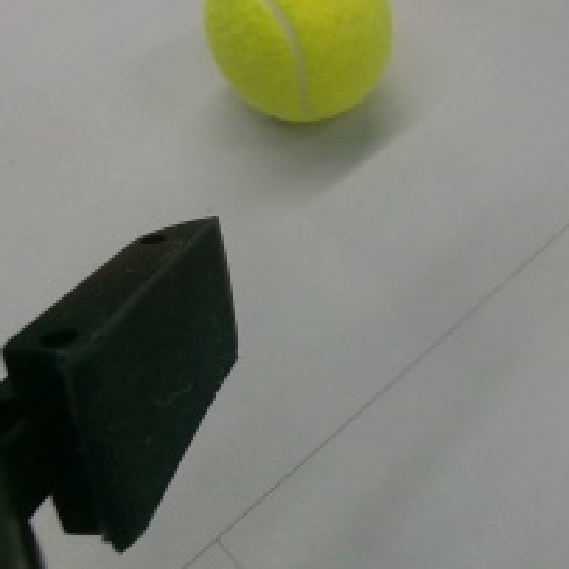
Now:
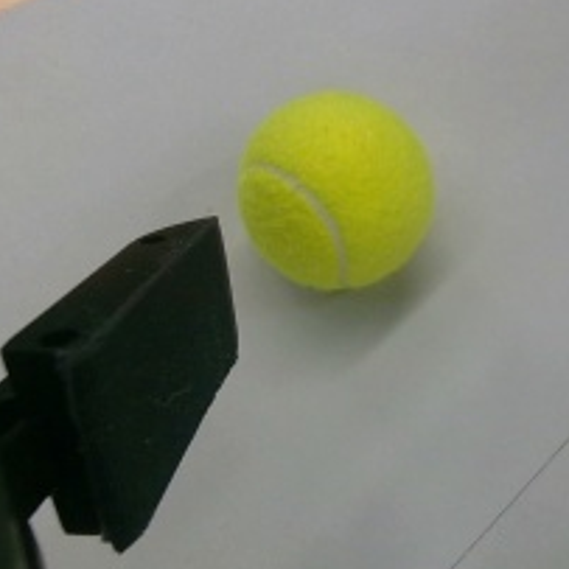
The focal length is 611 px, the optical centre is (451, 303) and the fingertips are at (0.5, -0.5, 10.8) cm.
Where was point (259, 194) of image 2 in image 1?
[220, 2]
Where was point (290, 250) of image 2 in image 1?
[248, 58]
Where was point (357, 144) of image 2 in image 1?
out of view
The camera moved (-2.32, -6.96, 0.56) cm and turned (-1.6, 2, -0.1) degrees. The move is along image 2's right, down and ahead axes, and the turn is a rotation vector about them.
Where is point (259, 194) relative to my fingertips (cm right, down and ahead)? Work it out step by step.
In image 1: (220, 2)
Lens distortion: small
Corrected for the turn = (220, 2) rotated by (1.6, -2, 0.1) degrees = (192, -24)
Parallax in y = -24 − 194 = -218 px
Pixels from centre = -24 − 303 = -327 px
Depth = (focal length × move down − pixels from centre × move ahead) / parallax = (611 × (-6.96) − (-327) × 0.56) / (-218) = (-4252.56 − (-183.12)) / (-218) = -4069.44 / (-218) = 18.7 cm
Right of the camera = (x − centre x) × depth / focal length = (259 − 451) × 18.7 / 611 = -5.9 cm
Down from the camera = (y − centre y) × depth / focal length = (194 − 303) × 18.7 / 611 = -3.3 cm
From the fingertips = (right, down, depth) − fingertips = (-5.9, -3.3, 18.7) − (0.5, -0.5, 10.8) = (-6.4, -2.8, 7.9) cm
Is that point where the fingertips would close? no
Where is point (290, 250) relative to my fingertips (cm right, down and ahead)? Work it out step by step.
In image 1: (248, 58)
Lens distortion: small
Corrected for the turn = (248, 58) rotated by (1.6, -2, 0.1) degrees = (222, 34)
Parallax in y = 34 − 250 = -216 px
Pixels from centre = 34 − 303 = -269 px
Depth = (focal length × move down − pixels from centre × move ahead) / parallax = (611 × (-6.96) − (-269) × 0.56) / (-216) = (-4252.56 − (-150.64)) / (-216) = -4101.92 / (-216) = 19.0 cm
Right of the camera = (x − centre x) × depth / focal length = (290 − 451) × 19.0 / 611 = -5.0 cm
Down from the camera = (y − centre y) × depth / focal length = (250 − 303) × 19.0 / 611 = -1.6 cm
From the fingertips = (right, down, depth) − fingertips = (-5.0, -1.6, 19.0) − (0.5, -0.5, 10.8) = (-5.5, -1.1, 8.2) cm
Is that point where the fingertips would close? no
